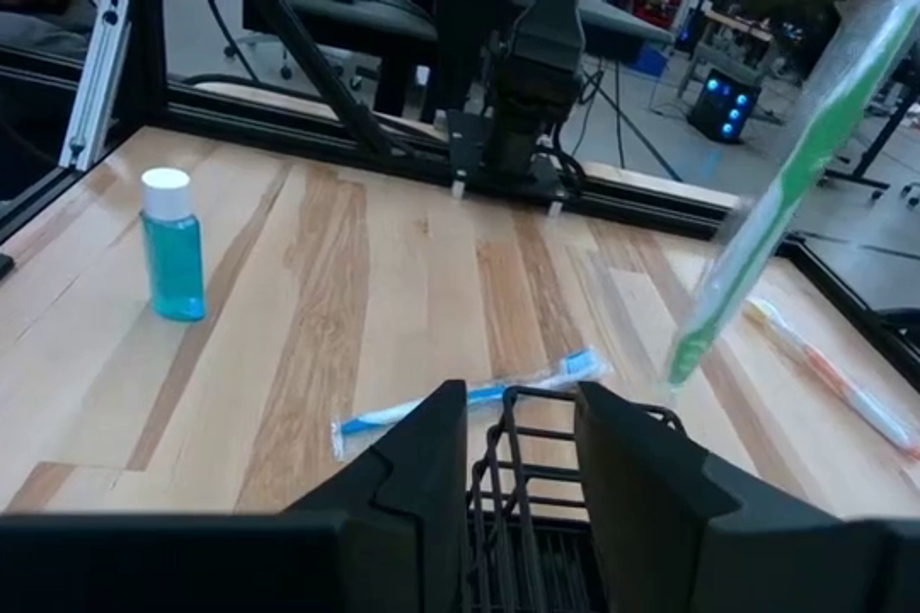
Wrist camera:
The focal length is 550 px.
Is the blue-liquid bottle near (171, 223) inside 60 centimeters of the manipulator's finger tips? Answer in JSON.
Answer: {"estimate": true}
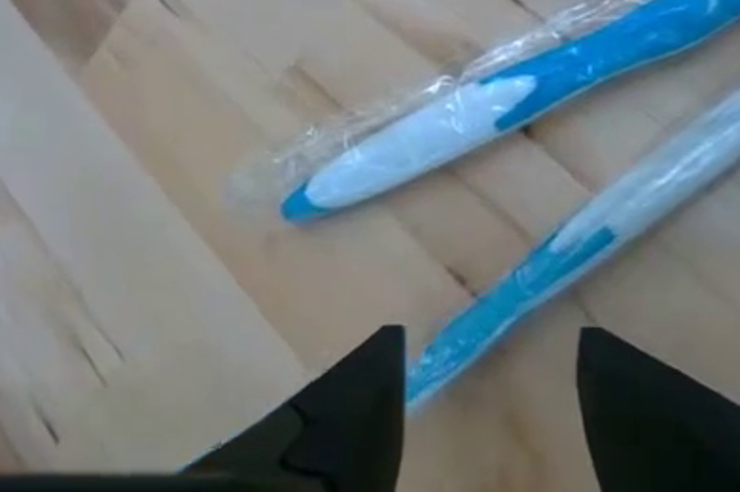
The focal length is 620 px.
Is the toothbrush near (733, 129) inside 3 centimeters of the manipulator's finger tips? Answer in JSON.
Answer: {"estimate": false}
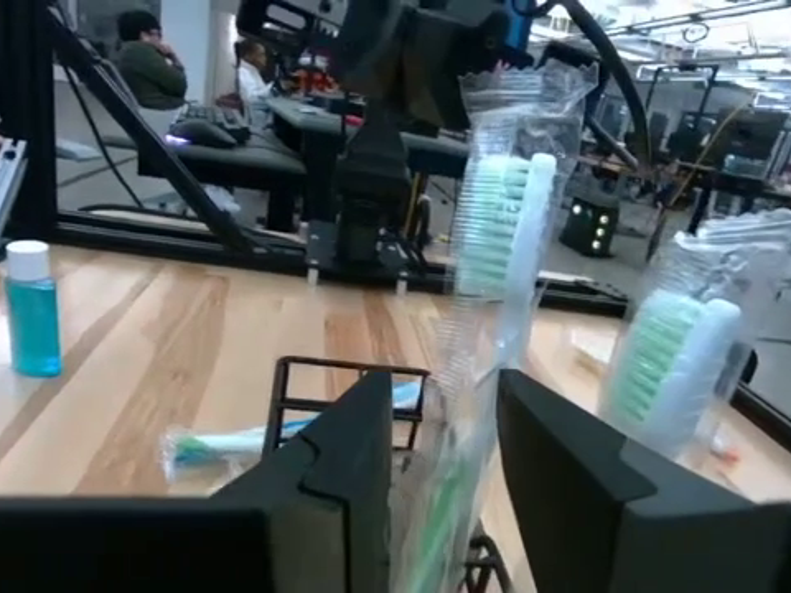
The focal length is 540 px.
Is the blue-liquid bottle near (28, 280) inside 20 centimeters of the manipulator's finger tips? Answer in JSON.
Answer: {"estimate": false}
